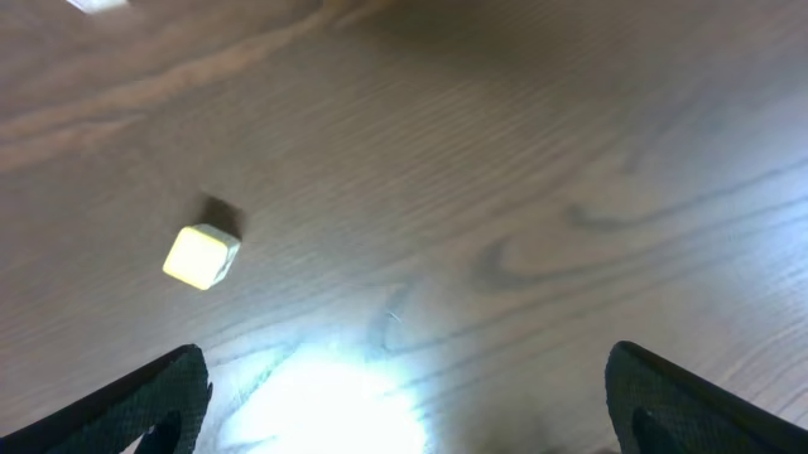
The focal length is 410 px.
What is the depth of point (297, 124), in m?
0.277
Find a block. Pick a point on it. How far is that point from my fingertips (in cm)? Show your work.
Where the fingertips would meet: pixel (399, 375), depth ~ 9.5 cm
Block: pixel (200, 257), depth ~ 24.9 cm
Forward = object depth - fingertip depth = 24.9 - 9.5 = 15.4 cm
Right of the fingertips ~ -12.2 cm
Down from the fingertips ~ -1.5 cm
Total distance = sqrt(forward**2 + right**2 + down**2) = sqrt(15.4**2 + (-12.2)**2 + (-1.5)**2) = 19.7 cm
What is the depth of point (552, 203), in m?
0.296
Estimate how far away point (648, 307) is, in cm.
30.9
